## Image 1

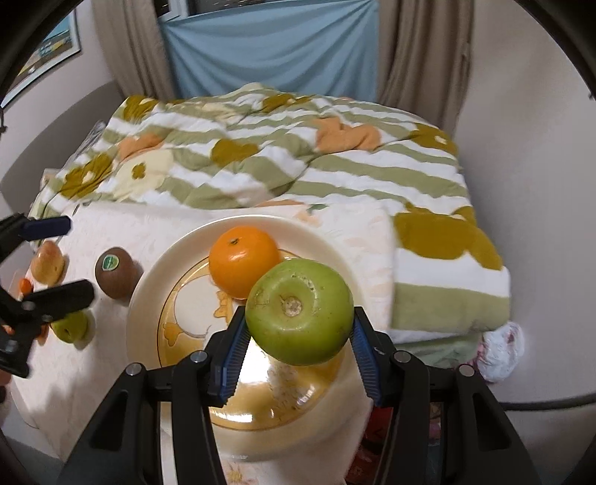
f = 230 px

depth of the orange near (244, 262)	156 millimetres
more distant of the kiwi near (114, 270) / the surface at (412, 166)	the surface at (412, 166)
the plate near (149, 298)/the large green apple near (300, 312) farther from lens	the plate
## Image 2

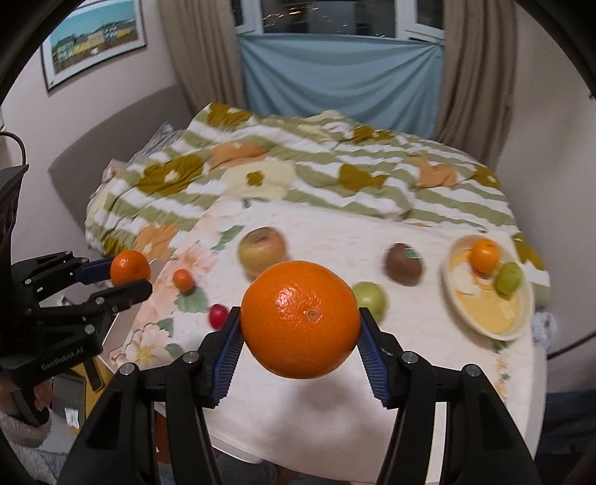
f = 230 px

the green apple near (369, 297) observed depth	254 millimetres
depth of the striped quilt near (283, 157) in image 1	545 millimetres
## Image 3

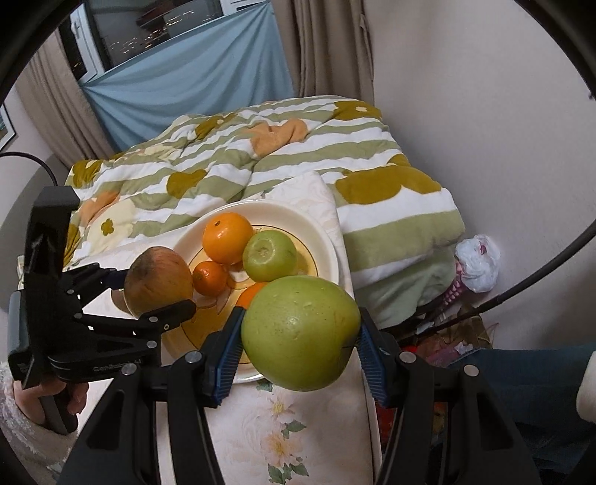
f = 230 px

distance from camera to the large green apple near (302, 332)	84 millimetres
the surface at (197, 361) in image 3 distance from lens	71 millimetres
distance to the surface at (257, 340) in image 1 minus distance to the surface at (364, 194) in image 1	-386 millimetres
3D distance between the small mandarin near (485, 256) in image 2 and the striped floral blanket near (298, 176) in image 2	651 millimetres
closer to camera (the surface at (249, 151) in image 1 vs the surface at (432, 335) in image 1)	the surface at (432, 335) in image 1
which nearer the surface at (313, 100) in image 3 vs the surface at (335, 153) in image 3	the surface at (335, 153) in image 3
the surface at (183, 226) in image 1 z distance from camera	248 millimetres
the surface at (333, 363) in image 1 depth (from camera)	155 millimetres
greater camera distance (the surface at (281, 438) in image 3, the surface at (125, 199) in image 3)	the surface at (125, 199) in image 3
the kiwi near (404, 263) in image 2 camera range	292 millimetres
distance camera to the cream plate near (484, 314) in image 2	254 millimetres
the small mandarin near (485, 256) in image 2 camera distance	272 millimetres
